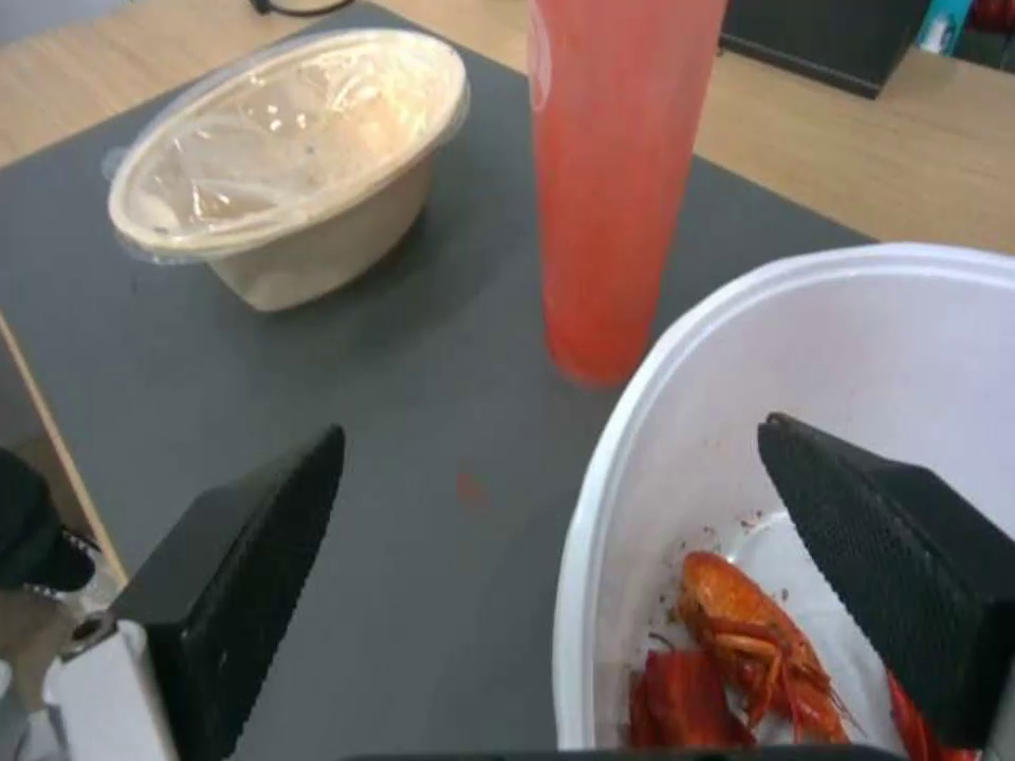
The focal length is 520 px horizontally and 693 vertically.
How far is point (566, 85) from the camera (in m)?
0.185
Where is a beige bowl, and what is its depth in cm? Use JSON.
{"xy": [287, 160], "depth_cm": 34.2}
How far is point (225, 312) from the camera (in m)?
0.328
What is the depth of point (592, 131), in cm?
18.9
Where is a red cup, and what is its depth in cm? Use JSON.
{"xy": [613, 180], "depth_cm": 19.9}
